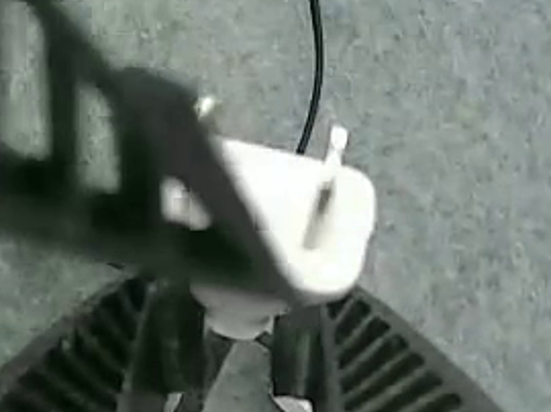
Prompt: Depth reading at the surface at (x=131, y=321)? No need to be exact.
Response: Close to 4 inches.

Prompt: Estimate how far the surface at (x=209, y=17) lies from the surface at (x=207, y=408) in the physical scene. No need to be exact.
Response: It's about 6 inches.

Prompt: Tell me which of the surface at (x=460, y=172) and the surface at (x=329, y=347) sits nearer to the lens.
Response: That would be the surface at (x=329, y=347).

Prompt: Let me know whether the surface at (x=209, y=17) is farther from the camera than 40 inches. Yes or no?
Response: no

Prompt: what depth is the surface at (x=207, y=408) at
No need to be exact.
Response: The depth is 14 inches.

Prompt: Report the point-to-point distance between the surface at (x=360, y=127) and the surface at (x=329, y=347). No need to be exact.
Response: 12 inches or so.

